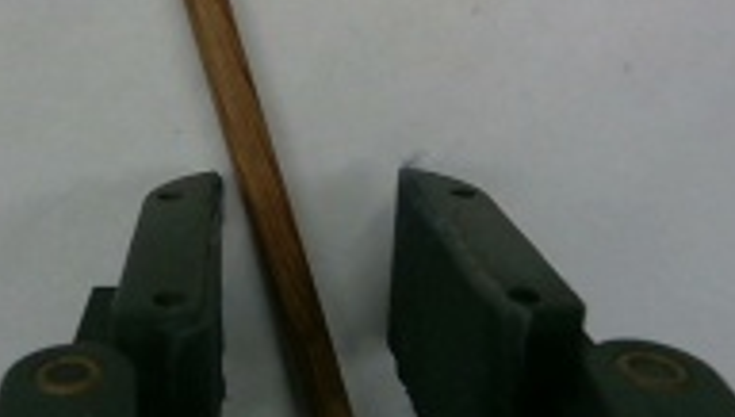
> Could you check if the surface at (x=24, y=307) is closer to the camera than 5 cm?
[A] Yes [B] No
[B]
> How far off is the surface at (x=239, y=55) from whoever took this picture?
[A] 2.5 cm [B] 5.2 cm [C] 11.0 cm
[C]
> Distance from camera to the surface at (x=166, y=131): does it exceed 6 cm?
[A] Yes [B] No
[A]
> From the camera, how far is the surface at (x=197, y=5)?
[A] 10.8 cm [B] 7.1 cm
[A]
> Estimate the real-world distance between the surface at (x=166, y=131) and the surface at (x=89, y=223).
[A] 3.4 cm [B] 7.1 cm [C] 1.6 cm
[C]
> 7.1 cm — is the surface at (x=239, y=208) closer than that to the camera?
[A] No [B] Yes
[A]
